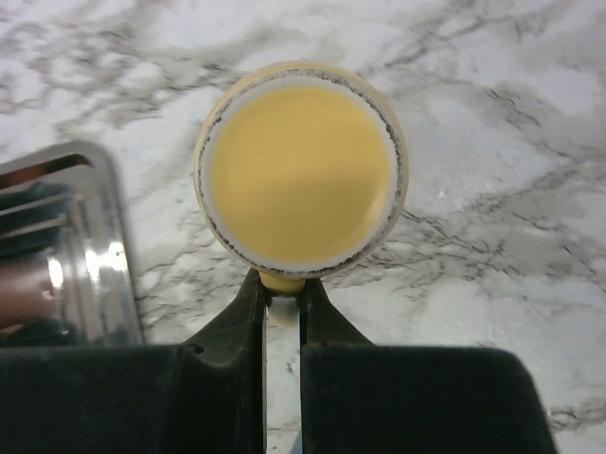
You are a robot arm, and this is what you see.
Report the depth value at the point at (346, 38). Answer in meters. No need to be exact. Roughly 0.28m from the viewpoint.
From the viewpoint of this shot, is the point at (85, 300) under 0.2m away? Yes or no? No.
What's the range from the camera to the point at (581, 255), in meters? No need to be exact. 0.25m or so.
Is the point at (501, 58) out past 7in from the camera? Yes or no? Yes.
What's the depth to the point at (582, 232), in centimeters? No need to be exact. Its depth is about 25cm.
